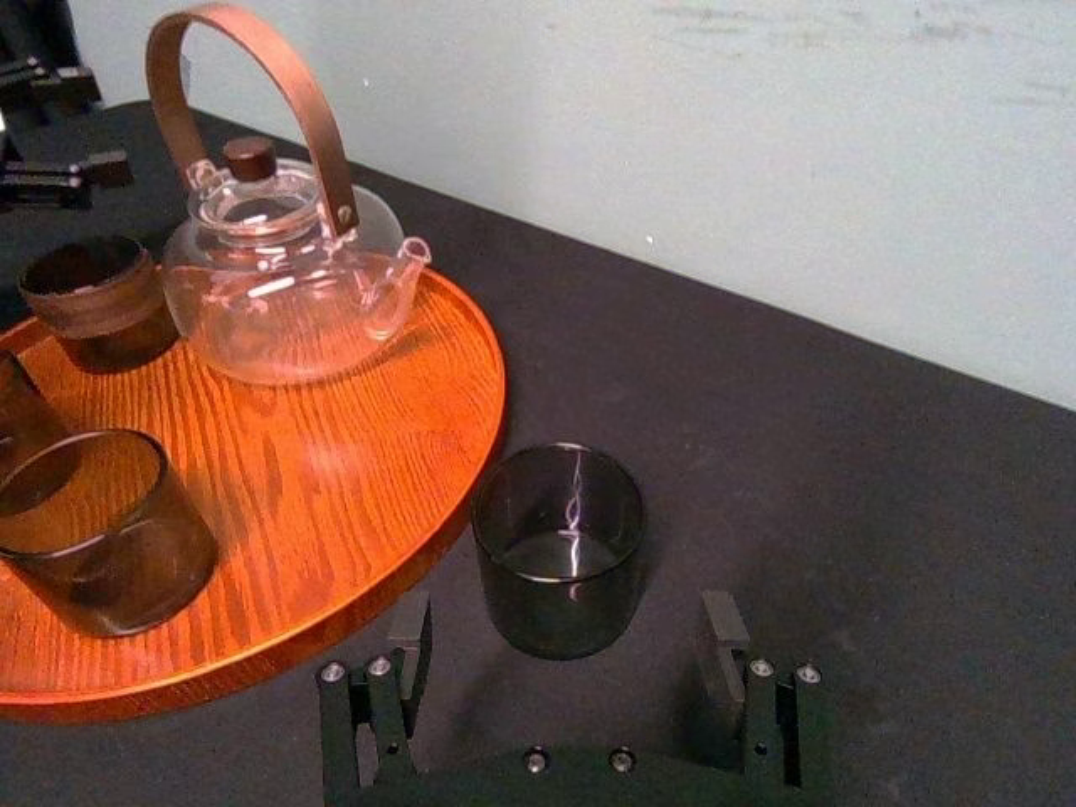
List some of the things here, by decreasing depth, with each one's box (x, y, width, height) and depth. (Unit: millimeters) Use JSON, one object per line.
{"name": "dark glass cup", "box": [18, 235, 160, 138], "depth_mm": 371}
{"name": "clear glass teapot", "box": [146, 5, 284, 378], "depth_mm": 345}
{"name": "round wooden tray", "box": [0, 272, 506, 451], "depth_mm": 322}
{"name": "dark glass cup", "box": [472, 444, 172, 215], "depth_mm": 305}
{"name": "dark glass cup", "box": [0, 430, 217, 207], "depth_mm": 302}

